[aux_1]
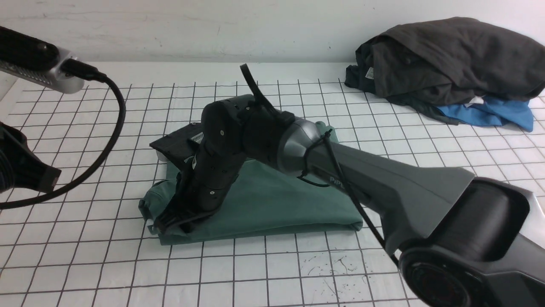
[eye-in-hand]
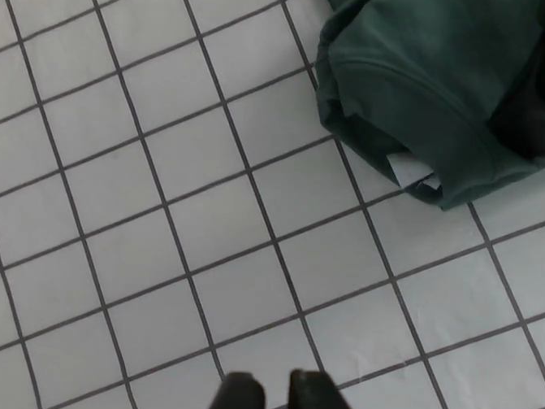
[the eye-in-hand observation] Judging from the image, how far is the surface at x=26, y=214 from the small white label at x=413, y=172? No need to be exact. They're about 21 centimeters apart.
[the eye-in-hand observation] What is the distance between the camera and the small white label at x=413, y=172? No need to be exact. Approximately 32 centimeters.
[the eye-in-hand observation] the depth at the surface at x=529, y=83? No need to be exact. 26 centimeters or so.
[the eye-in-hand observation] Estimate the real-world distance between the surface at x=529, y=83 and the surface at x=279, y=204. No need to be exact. Roughly 14 centimeters.
